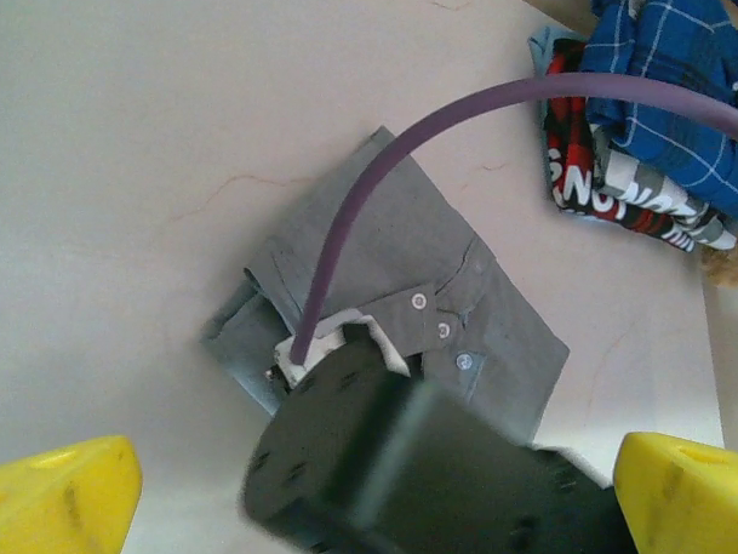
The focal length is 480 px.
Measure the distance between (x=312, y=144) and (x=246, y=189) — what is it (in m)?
0.068

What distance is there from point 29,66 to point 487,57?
41.2cm

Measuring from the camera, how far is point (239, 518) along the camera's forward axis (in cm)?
28.7

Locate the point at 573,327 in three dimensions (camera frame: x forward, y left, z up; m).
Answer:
(0.510, -0.220, -0.055)

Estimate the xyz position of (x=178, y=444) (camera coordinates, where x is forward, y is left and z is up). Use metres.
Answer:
(0.276, 0.112, -0.098)

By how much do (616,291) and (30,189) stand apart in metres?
0.575

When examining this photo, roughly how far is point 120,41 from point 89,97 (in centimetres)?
4.6

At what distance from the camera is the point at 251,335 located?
0.308 m

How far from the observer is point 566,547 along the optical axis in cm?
11.4

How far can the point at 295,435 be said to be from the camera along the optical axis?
13.8 centimetres

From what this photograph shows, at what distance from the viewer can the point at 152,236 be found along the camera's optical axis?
11.54 inches

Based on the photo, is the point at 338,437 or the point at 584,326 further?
the point at 584,326

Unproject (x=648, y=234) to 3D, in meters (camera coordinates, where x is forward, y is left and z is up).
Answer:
(0.575, -0.339, 0.051)

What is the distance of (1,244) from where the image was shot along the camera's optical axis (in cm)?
25.1

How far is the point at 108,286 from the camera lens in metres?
0.275

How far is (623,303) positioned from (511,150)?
0.238 m

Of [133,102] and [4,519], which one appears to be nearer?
[4,519]

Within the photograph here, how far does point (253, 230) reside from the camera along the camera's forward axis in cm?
32.9

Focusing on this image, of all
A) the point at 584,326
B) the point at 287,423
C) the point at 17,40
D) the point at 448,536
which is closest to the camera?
the point at 448,536

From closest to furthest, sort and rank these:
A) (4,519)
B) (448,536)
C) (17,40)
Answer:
1. (4,519)
2. (448,536)
3. (17,40)

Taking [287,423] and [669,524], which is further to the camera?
[287,423]

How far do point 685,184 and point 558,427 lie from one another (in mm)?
281

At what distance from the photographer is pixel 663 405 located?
0.586 metres
